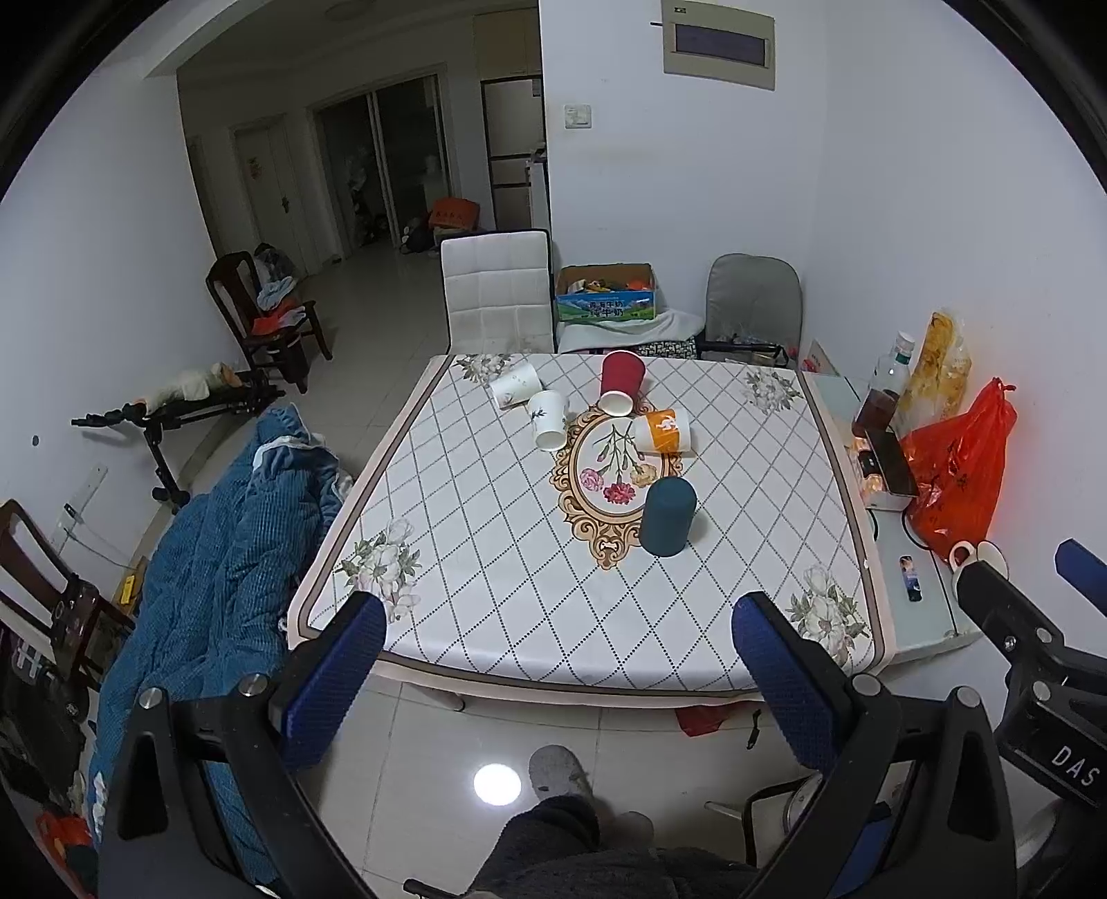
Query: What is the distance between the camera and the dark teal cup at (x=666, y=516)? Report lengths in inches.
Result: 21.1in.
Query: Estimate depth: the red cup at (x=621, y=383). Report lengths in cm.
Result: 77.5cm.
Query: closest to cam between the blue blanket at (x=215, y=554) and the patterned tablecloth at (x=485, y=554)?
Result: The patterned tablecloth.
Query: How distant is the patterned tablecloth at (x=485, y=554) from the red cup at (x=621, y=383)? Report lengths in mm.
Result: 400mm.
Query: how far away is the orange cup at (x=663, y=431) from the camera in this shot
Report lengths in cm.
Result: 68.0cm.
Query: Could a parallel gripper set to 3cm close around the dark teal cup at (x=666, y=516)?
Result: No.
